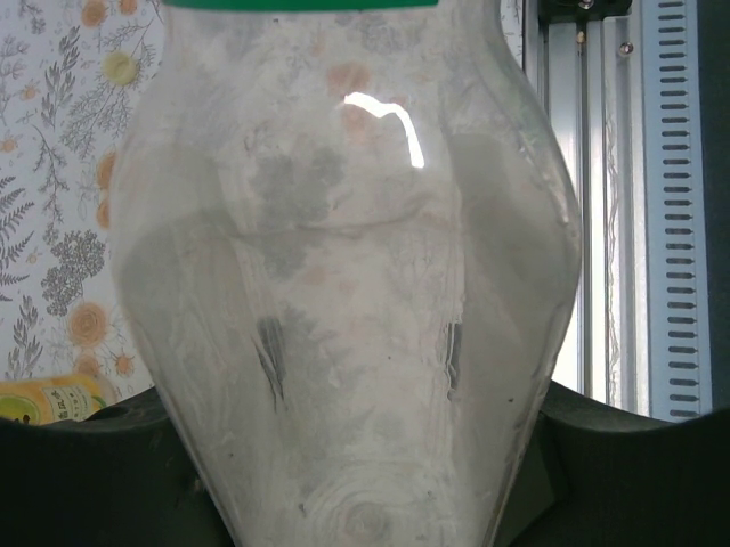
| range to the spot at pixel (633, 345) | 0.329 m |
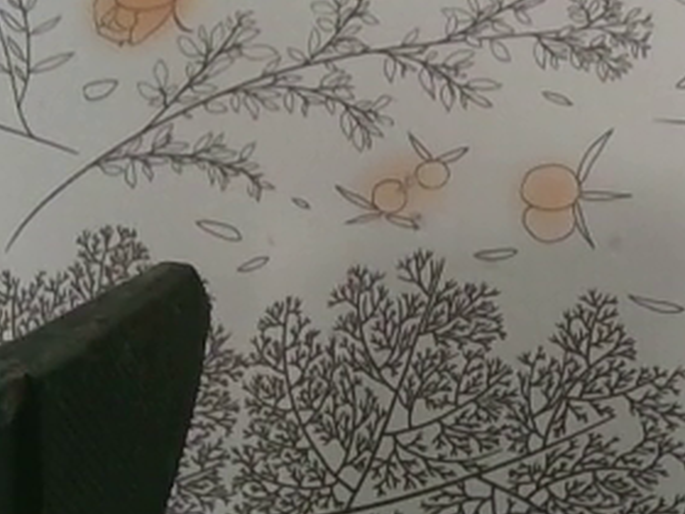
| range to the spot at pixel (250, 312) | 0.186 m |
